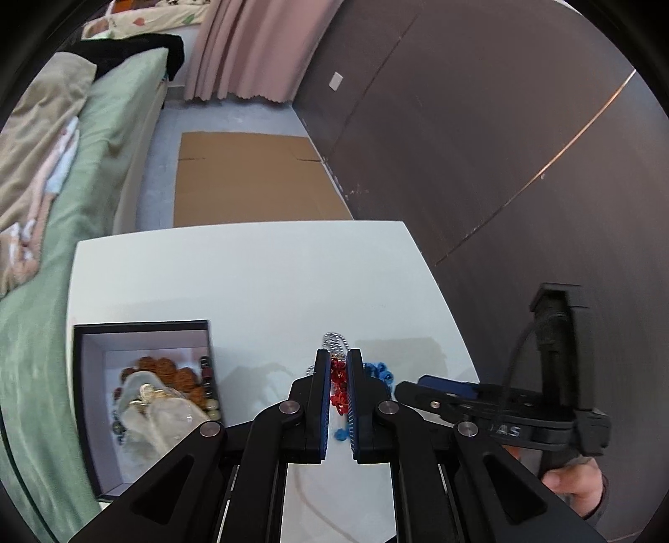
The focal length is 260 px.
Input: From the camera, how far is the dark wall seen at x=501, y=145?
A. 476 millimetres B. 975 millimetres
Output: A
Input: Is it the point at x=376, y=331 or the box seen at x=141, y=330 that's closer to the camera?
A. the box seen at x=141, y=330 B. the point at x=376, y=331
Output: A
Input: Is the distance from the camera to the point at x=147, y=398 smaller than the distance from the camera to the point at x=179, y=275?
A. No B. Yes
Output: B
